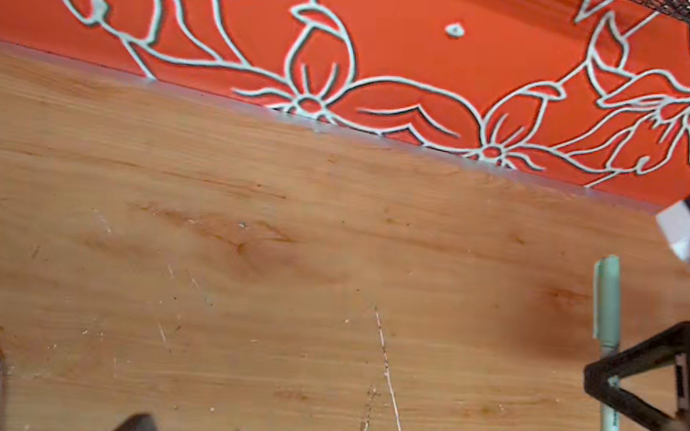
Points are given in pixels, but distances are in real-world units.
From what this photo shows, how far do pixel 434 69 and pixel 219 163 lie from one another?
0.786 feet

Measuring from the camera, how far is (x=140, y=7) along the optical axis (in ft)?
1.620

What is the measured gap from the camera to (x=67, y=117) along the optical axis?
468 millimetres

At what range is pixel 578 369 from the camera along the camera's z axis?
1.550 ft

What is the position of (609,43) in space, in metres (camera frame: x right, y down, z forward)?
(0.290, -0.175, 0.519)

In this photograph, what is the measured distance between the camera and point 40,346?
36.0cm

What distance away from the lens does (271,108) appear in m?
0.578

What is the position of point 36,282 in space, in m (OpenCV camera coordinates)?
(-0.199, 0.037, 0.382)

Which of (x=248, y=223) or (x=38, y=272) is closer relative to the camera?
(x=38, y=272)

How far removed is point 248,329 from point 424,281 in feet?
0.531

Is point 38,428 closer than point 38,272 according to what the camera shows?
Yes

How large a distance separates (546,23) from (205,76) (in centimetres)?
35.9

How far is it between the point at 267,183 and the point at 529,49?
30.4 cm

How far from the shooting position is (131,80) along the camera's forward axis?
524 mm

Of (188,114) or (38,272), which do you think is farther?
(188,114)

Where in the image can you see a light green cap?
[607, 294]

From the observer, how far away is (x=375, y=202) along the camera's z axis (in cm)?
51.9

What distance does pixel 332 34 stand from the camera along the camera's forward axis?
51.4cm
